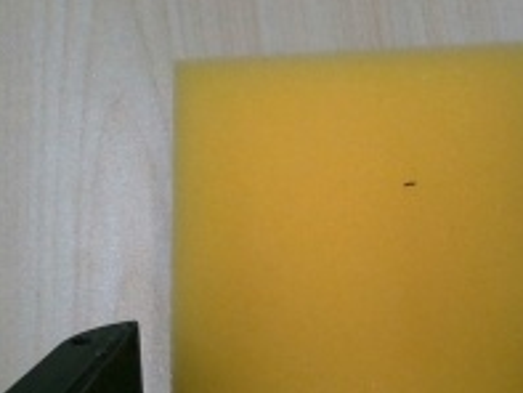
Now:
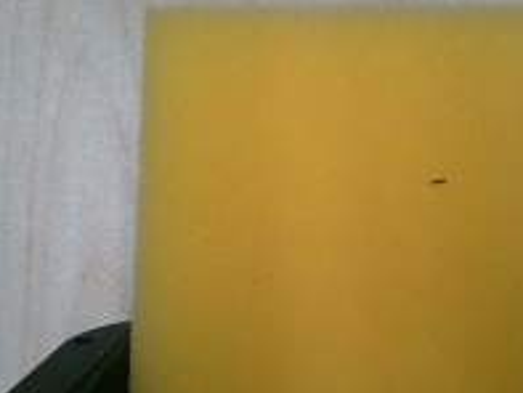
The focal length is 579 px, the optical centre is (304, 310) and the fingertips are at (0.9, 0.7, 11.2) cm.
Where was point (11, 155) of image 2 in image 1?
[61, 186]
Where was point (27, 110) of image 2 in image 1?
[74, 149]
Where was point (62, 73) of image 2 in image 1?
[101, 117]
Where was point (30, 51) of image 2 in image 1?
[74, 100]
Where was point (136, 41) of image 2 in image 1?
[162, 88]
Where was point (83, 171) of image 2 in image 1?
[121, 197]
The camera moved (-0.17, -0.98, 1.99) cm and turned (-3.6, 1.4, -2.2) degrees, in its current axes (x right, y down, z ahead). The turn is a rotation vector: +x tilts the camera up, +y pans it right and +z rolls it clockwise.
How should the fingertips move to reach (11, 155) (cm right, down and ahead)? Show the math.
In image 1: (61, 186)
Lens distortion: small
Without the rotation = (61, 186) rotated by (3.6, -1.4, 2.2) degrees = (46, 136)
Disparity in x = 46 - 11 = 35 px
Pixels from centre = 46 - 304 = -258 px
Depth = (focal length × move right - pixels from centre × move ahead) / disparity = (579 × (-0.17) - (-258) × 1.99) / 35 = (-98.43 - (-513.42)) / 35 = 414.99 / 35 = 11.9 cm
Right of the camera = (x - centre x) × depth / focal length = (11 - 304) × 11.9 / 579 = -6.0 cm
Down from the camera = (y - centre y) × depth / focal length = (155 - 310) × 11.9 / 579 = -3.2 cm
Offset = (right, down, depth) - fingertips = (-6.0, -3.2, 11.9) - (0.9, 0.7, 11.2) = (-6.9, -3.9, 0.7) cm
Would closing now pinch that exact spot? no
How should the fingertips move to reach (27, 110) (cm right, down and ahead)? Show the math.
In image 1: (74, 149)
Lens distortion: small
Without the rotation = (74, 149) rotated by (3.6, -1.4, 2.2) degrees = (60, 98)
Disparity in x = 60 - 27 = 33 px
Pixels from centre = 60 - 304 = -244 px
Depth = (focal length × move right - pixels from centre × move ahead) / disparity = (579 × (-0.17) - (-244) × 1.99) / 33 = (-98.43 - (-485.56)) / 33 = 387.13 / 33 = 11.7 cm
Right of the camera = (x - centre x) × depth / focal length = (27 - 304) × 11.7 / 579 = -5.6 cm
Down from the camera = (y - centre y) × depth / focal length = (110 - 310) × 11.7 / 579 = -4.0 cm
Offset = (right, down, depth) - fingertips = (-5.6, -4.0, 11.7) - (0.9, 0.7, 11.2) = (-6.5, -4.7, 0.5) cm
Would closing now pinch that exact spot? no
